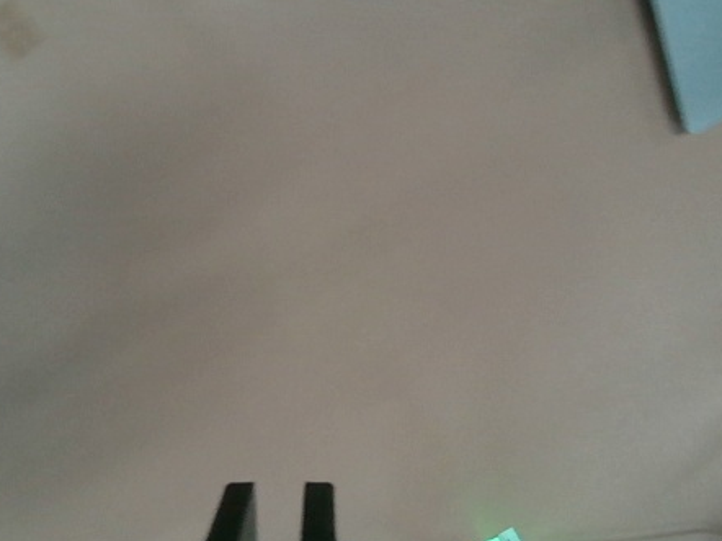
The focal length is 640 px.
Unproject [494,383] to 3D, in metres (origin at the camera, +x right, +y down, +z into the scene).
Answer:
(0.121, 0.103, 0.587)

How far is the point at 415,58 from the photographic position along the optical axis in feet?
1.460

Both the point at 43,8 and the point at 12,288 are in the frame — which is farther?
the point at 12,288

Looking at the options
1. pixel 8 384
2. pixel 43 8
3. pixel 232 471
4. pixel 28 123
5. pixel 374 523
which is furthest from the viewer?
pixel 374 523

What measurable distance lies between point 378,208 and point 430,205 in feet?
0.136

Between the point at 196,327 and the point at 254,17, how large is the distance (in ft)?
0.777

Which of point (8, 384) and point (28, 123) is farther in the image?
point (8, 384)

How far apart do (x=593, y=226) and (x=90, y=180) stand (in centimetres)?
39.5

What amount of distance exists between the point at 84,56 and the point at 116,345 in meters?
0.219

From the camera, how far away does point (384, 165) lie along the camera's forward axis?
1.554ft

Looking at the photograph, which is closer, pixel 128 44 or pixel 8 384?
pixel 128 44

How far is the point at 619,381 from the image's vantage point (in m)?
0.618

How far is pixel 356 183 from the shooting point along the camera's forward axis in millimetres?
476

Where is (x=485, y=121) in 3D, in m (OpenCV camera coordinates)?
(0.092, -0.110, 0.476)

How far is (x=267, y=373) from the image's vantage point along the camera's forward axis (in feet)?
1.744

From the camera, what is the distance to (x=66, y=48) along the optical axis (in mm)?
393

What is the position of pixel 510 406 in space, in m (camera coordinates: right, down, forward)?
(0.140, 0.128, 0.603)

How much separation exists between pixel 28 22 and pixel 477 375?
1.463 feet

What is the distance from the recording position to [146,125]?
1.392ft

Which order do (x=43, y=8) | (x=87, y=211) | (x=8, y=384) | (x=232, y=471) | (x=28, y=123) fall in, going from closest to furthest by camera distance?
(x=43, y=8)
(x=28, y=123)
(x=87, y=211)
(x=8, y=384)
(x=232, y=471)

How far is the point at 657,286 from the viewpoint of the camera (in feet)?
1.893

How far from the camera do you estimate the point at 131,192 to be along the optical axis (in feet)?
1.448

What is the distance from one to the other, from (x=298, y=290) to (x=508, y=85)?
0.721ft
